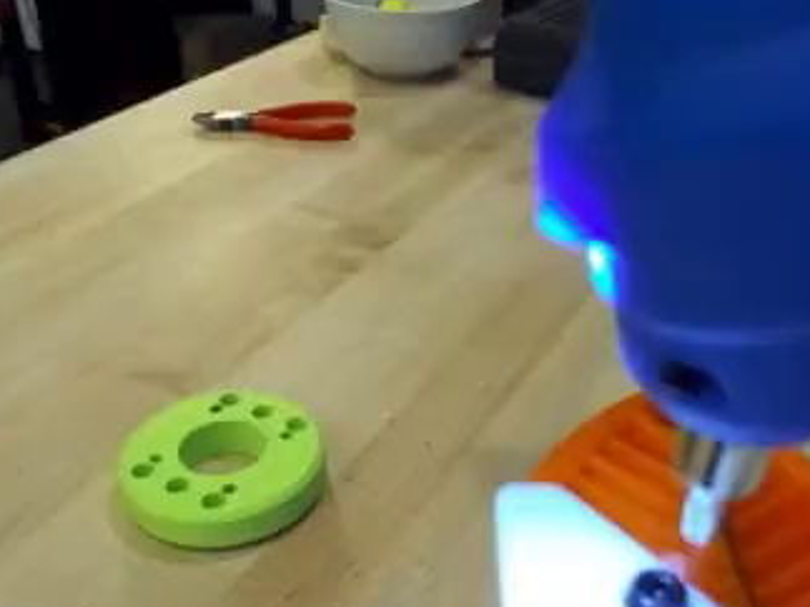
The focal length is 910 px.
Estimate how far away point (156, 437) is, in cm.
40.7
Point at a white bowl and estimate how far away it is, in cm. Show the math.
Location: (399, 43)
Opposite edges: (327, 23), (477, 23)
Apparent span = 477 - 327 = 150 px
Physical span ≈ 13.8 cm
Distance from the camera = focal length * physical span / apparent span = 910 * 13.8 / 150 = 83.7 cm
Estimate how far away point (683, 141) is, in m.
0.10
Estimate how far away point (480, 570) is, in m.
0.38
